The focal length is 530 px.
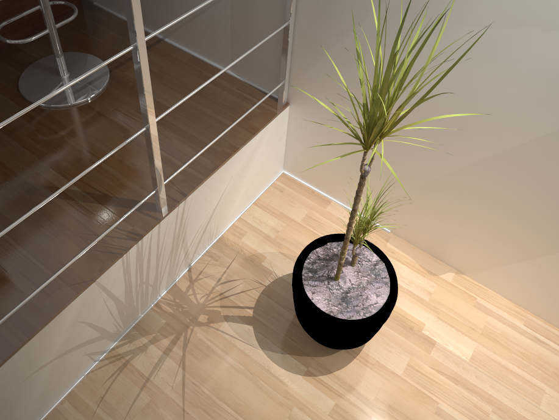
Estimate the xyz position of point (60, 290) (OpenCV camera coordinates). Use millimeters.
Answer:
(-689, 247, 1731)

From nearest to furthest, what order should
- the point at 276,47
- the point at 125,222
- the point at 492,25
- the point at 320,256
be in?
the point at 492,25 < the point at 125,222 < the point at 320,256 < the point at 276,47

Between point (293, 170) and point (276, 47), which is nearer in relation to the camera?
point (276, 47)

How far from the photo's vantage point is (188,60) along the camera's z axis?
2485mm

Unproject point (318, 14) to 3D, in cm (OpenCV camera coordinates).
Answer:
(15, -73, 193)

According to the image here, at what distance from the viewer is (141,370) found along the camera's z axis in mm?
2060

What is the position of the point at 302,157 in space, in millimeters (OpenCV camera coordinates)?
(108, -251, 2538)

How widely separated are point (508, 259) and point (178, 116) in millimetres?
1470

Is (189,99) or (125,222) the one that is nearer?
(125,222)

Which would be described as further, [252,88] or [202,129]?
[252,88]

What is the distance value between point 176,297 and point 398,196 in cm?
102

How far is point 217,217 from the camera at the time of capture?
232cm

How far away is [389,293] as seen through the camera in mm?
1940

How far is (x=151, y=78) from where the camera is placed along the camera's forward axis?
2.39 metres

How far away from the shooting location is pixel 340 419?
79.0 inches

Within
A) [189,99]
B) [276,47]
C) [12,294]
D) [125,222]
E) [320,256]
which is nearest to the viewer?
[12,294]

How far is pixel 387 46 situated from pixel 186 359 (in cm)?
137

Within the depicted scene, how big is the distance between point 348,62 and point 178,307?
1180 millimetres

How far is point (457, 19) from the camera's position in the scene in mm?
1625

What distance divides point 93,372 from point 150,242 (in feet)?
1.73

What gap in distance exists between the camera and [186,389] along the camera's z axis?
2031 millimetres

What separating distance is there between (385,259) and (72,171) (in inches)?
48.1

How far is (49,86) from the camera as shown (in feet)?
7.46
